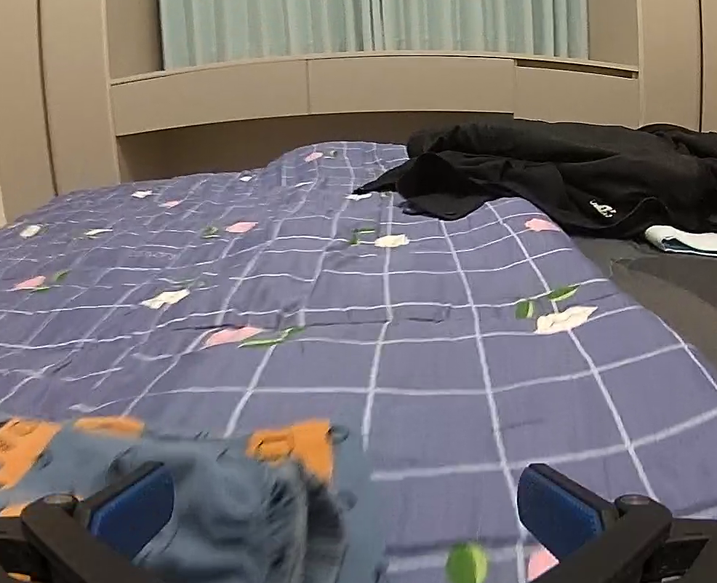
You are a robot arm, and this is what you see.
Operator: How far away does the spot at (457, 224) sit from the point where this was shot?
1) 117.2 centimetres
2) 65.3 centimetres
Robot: 2
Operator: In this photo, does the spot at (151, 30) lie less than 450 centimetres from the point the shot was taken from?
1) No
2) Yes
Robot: 2
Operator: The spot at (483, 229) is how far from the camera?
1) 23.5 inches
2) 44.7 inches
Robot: 1
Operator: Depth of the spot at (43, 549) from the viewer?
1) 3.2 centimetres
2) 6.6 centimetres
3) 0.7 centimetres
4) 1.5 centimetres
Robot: 2
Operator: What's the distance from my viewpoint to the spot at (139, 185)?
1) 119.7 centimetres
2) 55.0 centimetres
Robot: 1
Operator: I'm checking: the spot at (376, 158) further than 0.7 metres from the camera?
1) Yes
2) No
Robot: 1
